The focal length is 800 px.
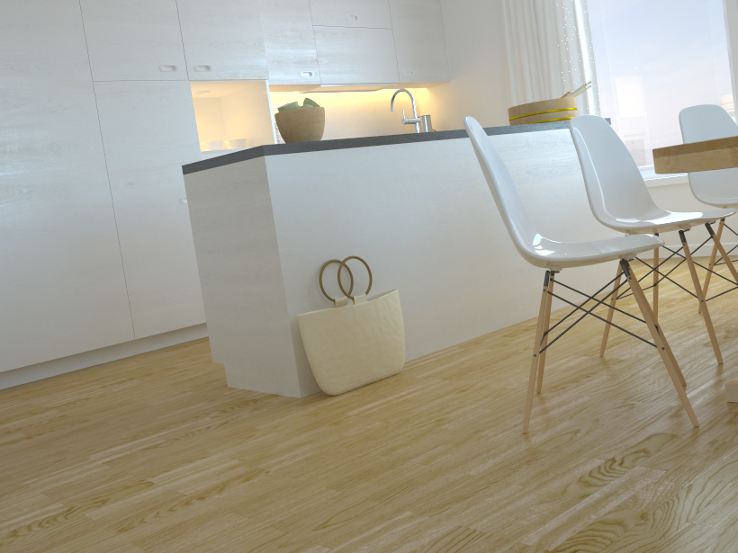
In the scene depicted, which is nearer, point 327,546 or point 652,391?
point 327,546

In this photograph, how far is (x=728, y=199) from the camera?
11.4ft

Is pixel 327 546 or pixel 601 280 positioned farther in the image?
pixel 601 280

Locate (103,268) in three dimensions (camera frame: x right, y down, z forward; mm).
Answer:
(-1454, -45, 4341)

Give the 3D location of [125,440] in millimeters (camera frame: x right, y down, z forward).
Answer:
(-838, 563, 2744)

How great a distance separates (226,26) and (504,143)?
2082 mm

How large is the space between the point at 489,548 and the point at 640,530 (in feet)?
0.96

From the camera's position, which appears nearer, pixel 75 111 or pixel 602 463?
pixel 602 463

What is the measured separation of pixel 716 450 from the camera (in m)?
1.91

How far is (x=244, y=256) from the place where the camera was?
310 centimetres

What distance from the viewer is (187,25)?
471cm

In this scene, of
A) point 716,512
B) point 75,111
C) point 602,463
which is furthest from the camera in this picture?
point 75,111

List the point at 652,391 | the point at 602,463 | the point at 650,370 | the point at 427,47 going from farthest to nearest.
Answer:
the point at 427,47 → the point at 650,370 → the point at 652,391 → the point at 602,463

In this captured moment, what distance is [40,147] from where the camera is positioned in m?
4.12

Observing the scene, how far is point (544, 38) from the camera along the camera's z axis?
5768 millimetres

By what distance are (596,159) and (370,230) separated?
3.02 ft

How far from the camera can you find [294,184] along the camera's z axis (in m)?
2.99

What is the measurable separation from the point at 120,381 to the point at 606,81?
3925 millimetres

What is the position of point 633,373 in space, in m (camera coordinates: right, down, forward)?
(0.88, 0.32, 2.68)

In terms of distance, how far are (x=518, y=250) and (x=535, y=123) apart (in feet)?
6.54

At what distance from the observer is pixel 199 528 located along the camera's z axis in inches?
73.9

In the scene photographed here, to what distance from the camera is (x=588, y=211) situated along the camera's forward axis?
170 inches

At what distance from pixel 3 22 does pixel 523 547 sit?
3738mm
